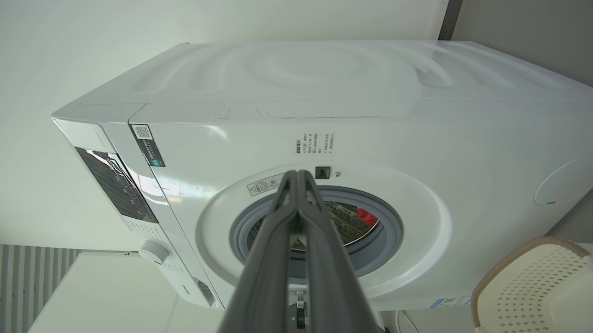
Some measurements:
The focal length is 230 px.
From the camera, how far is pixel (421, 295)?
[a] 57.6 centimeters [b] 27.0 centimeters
a

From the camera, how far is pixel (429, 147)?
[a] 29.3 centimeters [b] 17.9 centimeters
a

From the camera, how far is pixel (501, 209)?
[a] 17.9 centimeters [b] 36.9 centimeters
b

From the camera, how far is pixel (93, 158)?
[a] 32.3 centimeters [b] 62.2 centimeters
a

